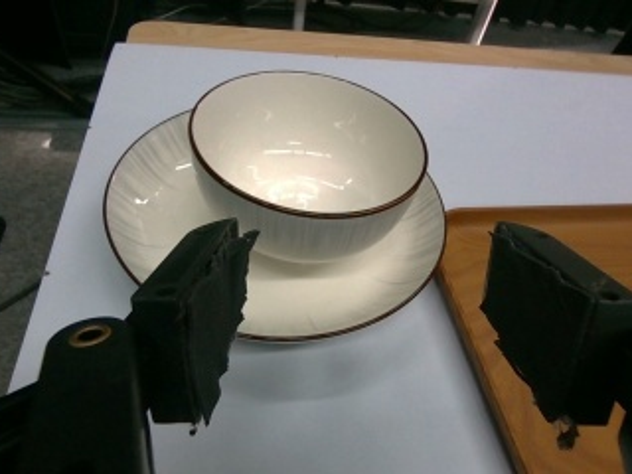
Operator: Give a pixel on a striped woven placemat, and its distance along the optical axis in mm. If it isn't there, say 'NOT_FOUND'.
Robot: NOT_FOUND
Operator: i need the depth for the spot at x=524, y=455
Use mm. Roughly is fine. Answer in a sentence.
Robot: From the lens, the spot at x=524, y=455 is about 185 mm away.
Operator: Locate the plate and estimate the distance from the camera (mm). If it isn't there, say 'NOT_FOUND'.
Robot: x=342, y=287, 226 mm
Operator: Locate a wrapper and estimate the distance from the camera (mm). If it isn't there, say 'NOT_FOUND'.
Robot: NOT_FOUND
